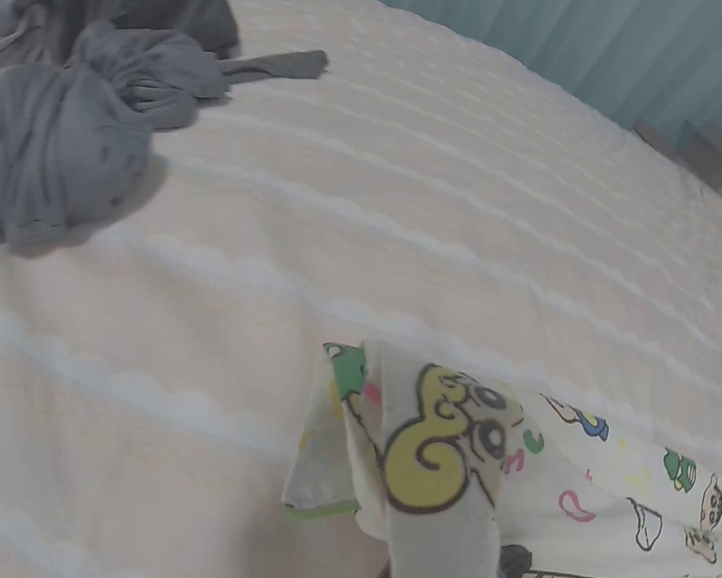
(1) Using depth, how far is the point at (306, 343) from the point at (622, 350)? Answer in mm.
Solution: 241 millimetres
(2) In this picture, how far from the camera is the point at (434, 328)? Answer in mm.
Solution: 188 millimetres
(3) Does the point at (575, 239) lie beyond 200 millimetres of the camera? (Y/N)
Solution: Y
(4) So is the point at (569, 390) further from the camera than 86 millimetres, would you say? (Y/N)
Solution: Y
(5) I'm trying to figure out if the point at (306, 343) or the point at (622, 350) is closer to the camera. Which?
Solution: the point at (306, 343)
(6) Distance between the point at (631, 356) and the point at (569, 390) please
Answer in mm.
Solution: 94 millimetres
